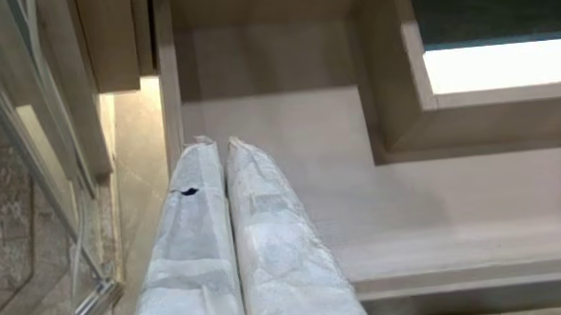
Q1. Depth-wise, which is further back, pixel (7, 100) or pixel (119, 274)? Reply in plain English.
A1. Pixel (119, 274).

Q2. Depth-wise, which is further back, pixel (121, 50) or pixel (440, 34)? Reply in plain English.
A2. Pixel (440, 34).

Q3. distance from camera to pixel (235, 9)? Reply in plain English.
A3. 72.5 centimetres.

